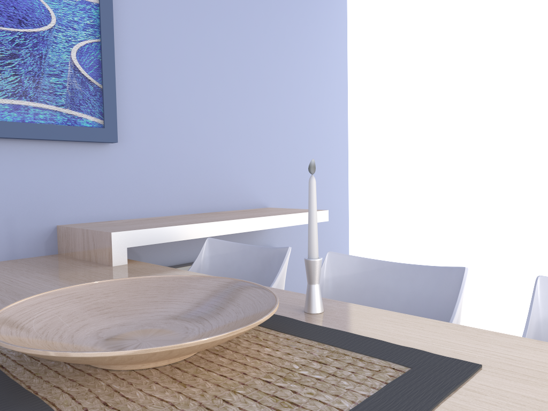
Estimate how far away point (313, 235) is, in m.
1.054
